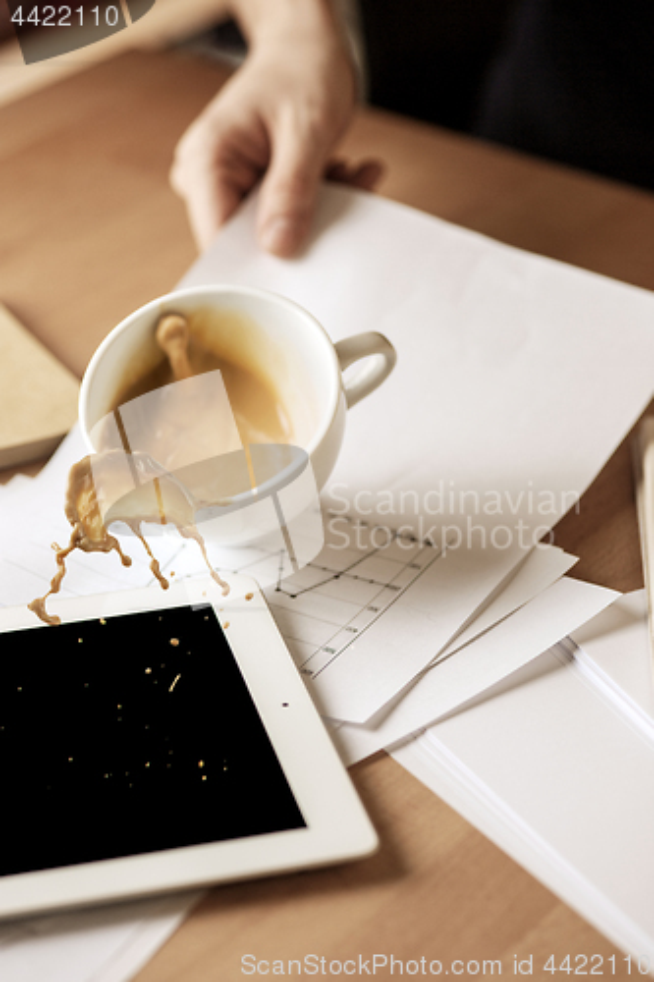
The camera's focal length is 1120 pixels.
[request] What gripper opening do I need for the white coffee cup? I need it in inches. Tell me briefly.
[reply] Probably around 3.6 in.
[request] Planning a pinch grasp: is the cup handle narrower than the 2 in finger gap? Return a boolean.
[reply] true
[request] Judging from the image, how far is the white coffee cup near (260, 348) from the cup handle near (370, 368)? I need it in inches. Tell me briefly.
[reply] Approximately 1.7 in.
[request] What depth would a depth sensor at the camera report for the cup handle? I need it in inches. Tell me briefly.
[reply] 16.9 in.
